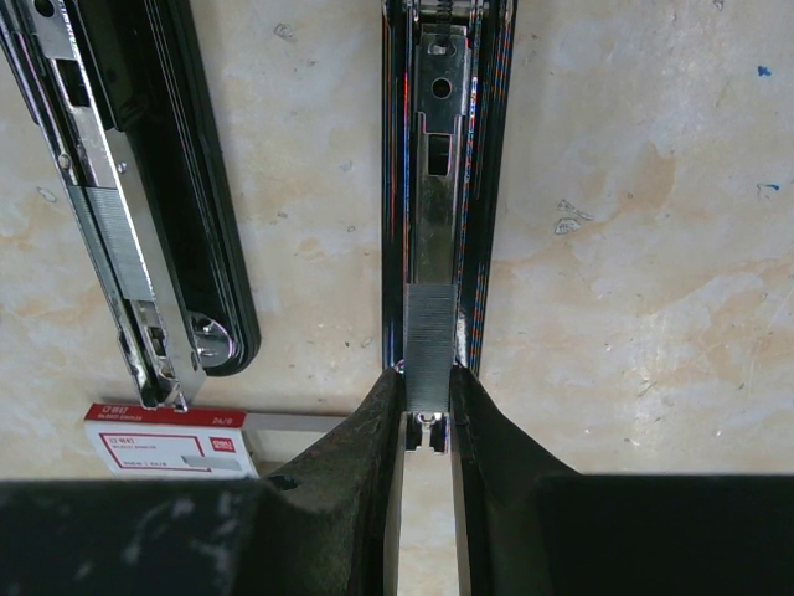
**How much is the width of the grey staple strip @ (429, 303) (m)? Tell me briefly.**
For the grey staple strip @ (429, 303), the width is 0.012 metres.

**Find the depth of the grey staple strip @ (429, 303). (in m) Tell me briefly.**
The z-distance from the camera to the grey staple strip @ (429, 303) is 0.131 metres.

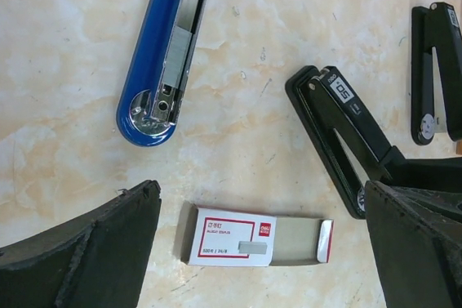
**How much is the width of the box (m)? Tell me briefly.**
For the box, the width is 0.037 metres.

**Find the depth of the box. (in m) Tell me briefly.**
The z-distance from the camera to the box is 0.252 metres.

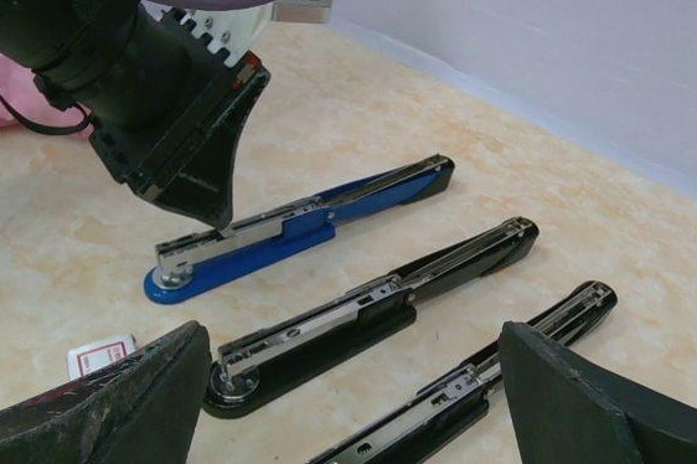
**How much is the width of the blue stapler (m)? Tell me briefly.**
For the blue stapler, the width is 0.038 metres.

**Find the depth of the blue stapler. (in m) Tell me briefly.**
The z-distance from the camera to the blue stapler is 0.382 metres.

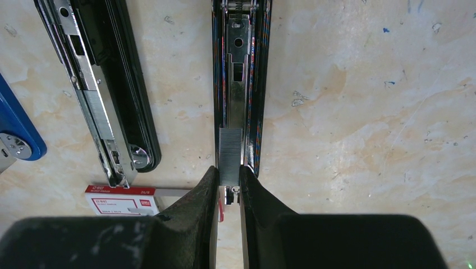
**Find the depth of the grey staple strip @ (230, 134). (in m) Tell me briefly.**
The z-distance from the camera to the grey staple strip @ (230, 134) is 0.129 metres.

